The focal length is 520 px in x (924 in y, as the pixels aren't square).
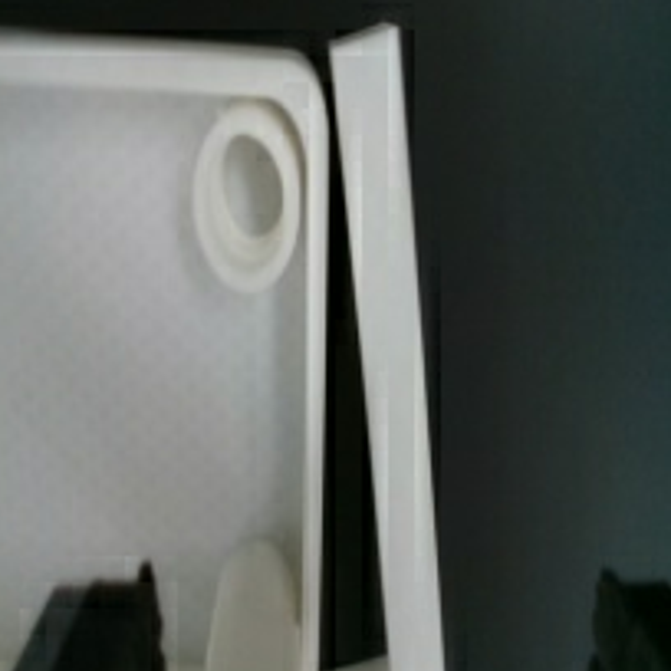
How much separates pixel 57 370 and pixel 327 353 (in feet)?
0.340

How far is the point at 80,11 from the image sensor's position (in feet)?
0.585

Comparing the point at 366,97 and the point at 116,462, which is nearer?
the point at 366,97

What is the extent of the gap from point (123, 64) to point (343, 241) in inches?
3.23

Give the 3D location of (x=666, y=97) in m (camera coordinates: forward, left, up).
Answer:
(0.195, -0.124, 0.050)

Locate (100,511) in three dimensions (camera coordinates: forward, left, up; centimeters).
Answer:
(21.4, 9.6, -4.0)

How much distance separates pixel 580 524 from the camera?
22.9 centimetres

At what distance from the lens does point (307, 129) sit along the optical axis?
6.66 inches

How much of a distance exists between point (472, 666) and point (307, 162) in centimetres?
15.4

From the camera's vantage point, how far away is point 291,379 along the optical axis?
20.8 centimetres

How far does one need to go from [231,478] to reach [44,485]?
0.243 feet

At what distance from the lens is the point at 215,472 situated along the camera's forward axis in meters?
0.214

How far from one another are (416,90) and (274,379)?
8.3 cm

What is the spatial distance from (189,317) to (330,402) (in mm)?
59

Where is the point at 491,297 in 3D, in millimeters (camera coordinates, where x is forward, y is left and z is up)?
(206, -62, 8)

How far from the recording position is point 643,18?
0.620ft

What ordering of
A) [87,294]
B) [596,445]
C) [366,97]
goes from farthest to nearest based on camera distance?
[596,445], [87,294], [366,97]

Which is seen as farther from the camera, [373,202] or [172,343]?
[172,343]

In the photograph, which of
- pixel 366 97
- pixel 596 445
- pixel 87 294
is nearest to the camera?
pixel 366 97

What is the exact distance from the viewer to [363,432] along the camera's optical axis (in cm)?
21.5

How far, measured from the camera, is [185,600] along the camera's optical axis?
0.736ft

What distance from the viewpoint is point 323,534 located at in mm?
223

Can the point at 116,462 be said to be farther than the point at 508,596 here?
No
